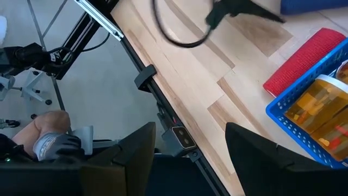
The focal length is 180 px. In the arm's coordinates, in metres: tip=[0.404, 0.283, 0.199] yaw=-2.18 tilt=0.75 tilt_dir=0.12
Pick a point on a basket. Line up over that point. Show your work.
Basket: pixel (304, 130)
Where the gripper would land: (249, 130)
Gap right in the picture ≈ 0.071 m
Gap up in the picture ≈ 0.000 m
Picture right, in the arm's axes = (cos(yaw), sin(yaw)) = (cos(-2.18), sin(-2.18)) = (-0.572, -0.820)
Picture up, in the arm's axes = (-sin(yaw), cos(yaw)) = (0.820, -0.572)
Move = gap right × picture right + gap up × picture up = 0.071 × (-0.572, -0.820) + 0.000 × (0.820, -0.572) = (-0.041, -0.058) m
Goal = tip + move = (0.404, 0.283) + (-0.041, -0.058) = (0.363, 0.225) m
Distance to move = √((-0.041)² + (-0.058)²) = 0.071 m
Lined up before the move (within 0.02 m)? 0.071 ≥ 0.02, so no
